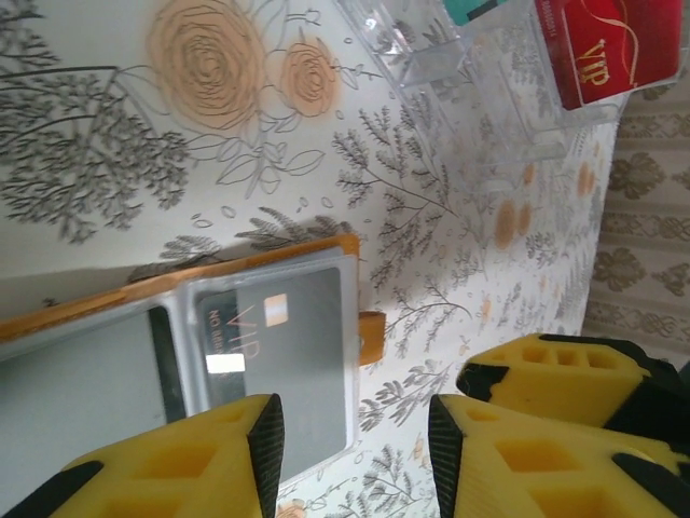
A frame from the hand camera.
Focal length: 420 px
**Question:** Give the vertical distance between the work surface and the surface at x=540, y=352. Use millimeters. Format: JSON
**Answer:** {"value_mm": 81}

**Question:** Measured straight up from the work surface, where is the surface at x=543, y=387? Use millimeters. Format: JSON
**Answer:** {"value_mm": 87}

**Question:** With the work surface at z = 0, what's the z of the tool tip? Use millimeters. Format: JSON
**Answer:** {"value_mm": 73}

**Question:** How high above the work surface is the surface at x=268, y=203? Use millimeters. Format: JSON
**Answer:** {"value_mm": 0}

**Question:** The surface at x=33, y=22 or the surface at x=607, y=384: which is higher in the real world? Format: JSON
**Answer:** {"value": "surface at x=607, y=384"}

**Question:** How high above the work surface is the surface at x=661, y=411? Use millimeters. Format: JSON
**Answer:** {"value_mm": 123}

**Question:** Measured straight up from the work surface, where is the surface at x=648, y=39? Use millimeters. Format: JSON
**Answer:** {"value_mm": 86}

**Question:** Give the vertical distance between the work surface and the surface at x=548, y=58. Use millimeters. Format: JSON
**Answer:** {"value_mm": 47}

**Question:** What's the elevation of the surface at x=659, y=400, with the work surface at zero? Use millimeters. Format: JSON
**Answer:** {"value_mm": 121}

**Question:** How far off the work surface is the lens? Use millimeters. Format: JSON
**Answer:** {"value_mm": 127}

